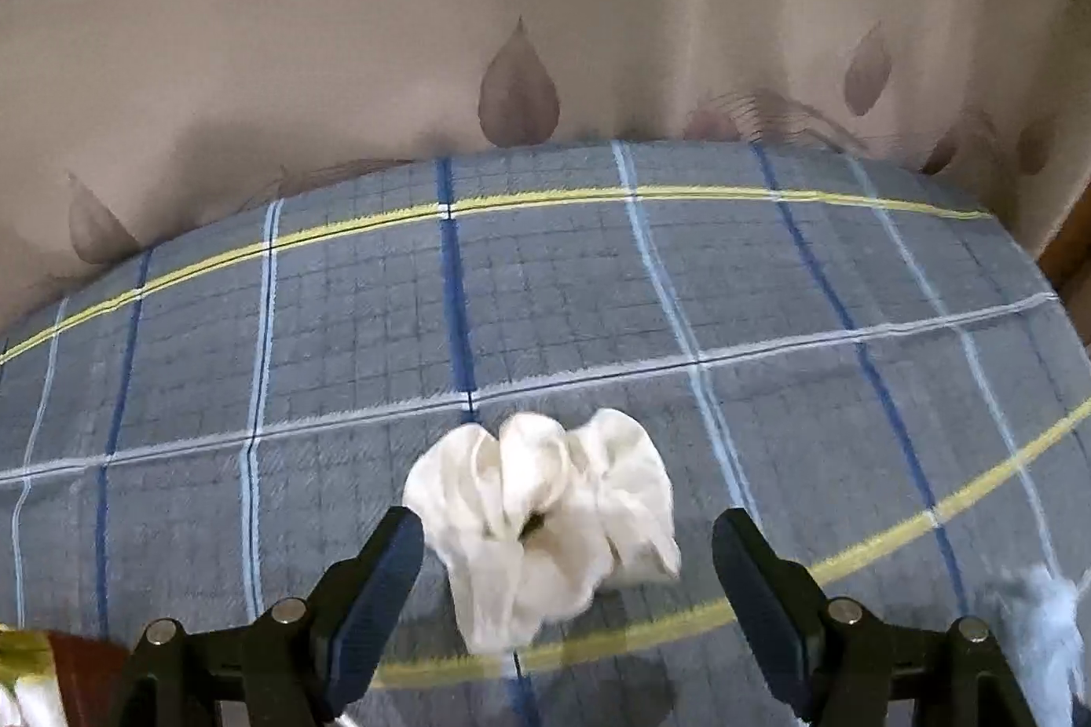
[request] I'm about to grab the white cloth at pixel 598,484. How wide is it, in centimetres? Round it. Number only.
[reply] 8
